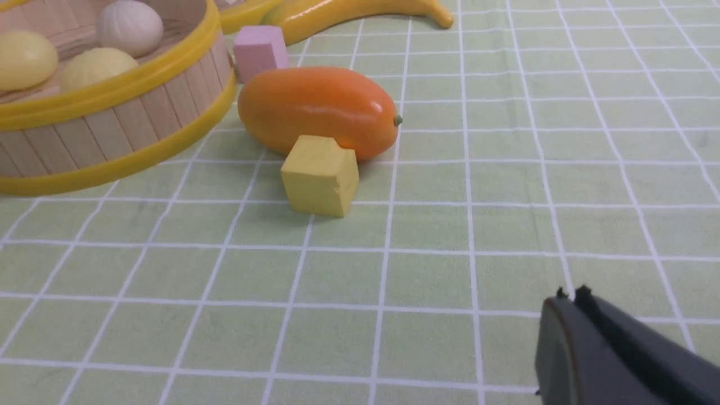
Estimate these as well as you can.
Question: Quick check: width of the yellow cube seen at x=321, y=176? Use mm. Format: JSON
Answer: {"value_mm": 49}

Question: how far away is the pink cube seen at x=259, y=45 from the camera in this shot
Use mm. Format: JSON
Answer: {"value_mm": 414}

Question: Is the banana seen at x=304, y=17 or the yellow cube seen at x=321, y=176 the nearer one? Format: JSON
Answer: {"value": "yellow cube"}

